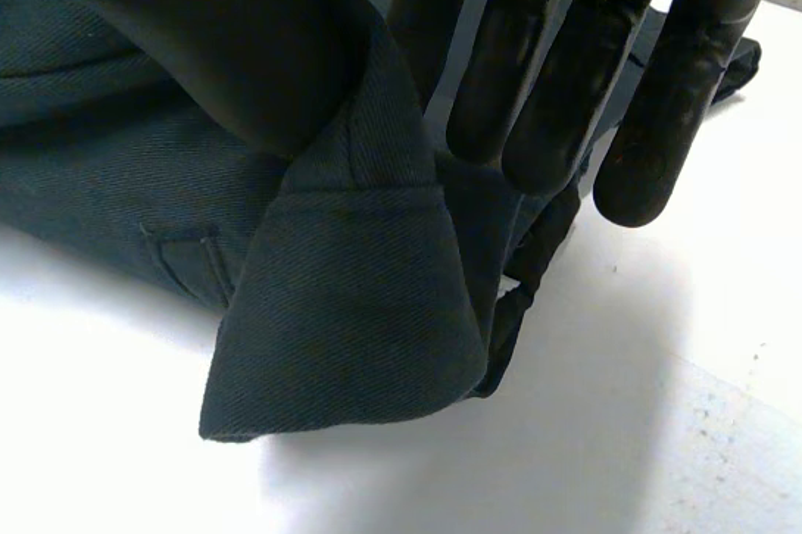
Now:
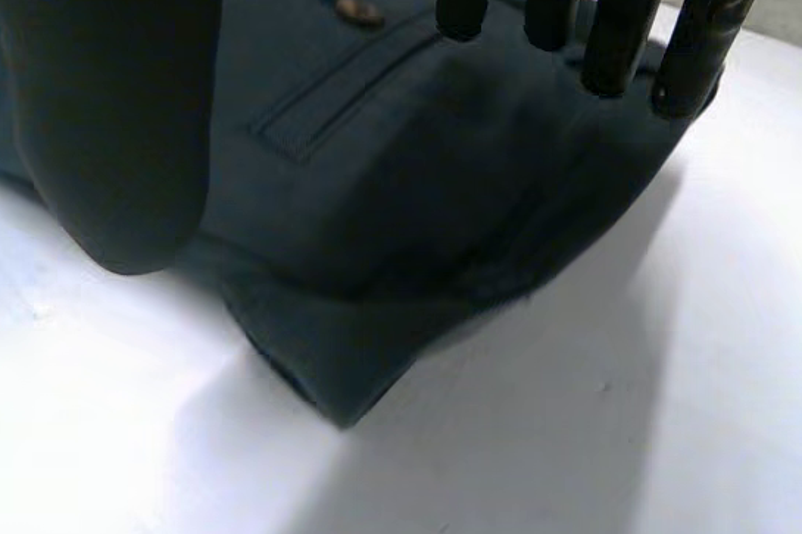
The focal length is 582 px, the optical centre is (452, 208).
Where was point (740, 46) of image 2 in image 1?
out of view
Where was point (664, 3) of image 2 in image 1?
out of view
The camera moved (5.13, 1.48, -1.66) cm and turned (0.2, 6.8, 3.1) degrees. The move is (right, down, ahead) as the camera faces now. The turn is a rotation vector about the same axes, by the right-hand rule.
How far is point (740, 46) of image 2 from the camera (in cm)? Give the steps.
Match in image 1: out of view, so can't triangulate
Depth by eye ≈ 54.6 cm
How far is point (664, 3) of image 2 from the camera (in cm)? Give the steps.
Match in image 1: out of view, so can't triangulate
Depth by eye ≈ 61.9 cm
